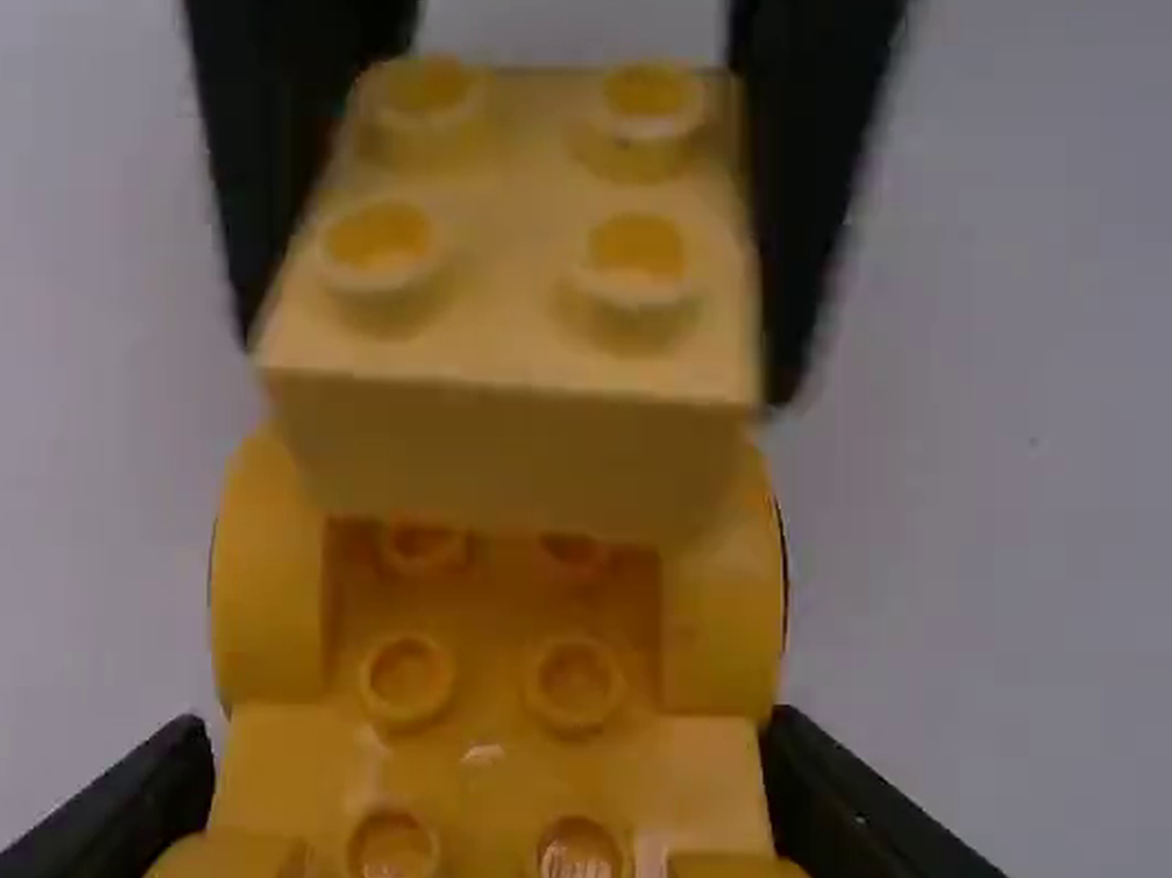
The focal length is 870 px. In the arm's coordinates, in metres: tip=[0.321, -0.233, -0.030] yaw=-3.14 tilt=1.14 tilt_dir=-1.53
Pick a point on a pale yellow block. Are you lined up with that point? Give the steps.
Pale yellow block: pixel (517, 405)
Going straight down, the gripper lands at: (483, 761)
Error right in the image ~ 0.007 m
Error up in the image ~ 0.007 m
Image right, in the arm's axes = (cos(yaw), sin(yaw)) = (cos(-3.14), sin(-3.14)) = (-1.000, -0.002)
Image up, in the arm's axes = (-sin(yaw), cos(yaw)) = (0.002, -1.000)
Move = error right * image right + error up * image up = 0.007 * (-1.000, -0.002) + 0.007 * (0.002, -1.000) = (-0.007, -0.007) m
Goal = tip + move = (0.321, -0.233) + (-0.007, -0.007) = (0.314, -0.240) m
Distance to move = sqrt((-0.007)**2 + (-0.007)**2) = 0.010 m
Lined up (within 0.02 m)? 0.010 < 0.02, so yes
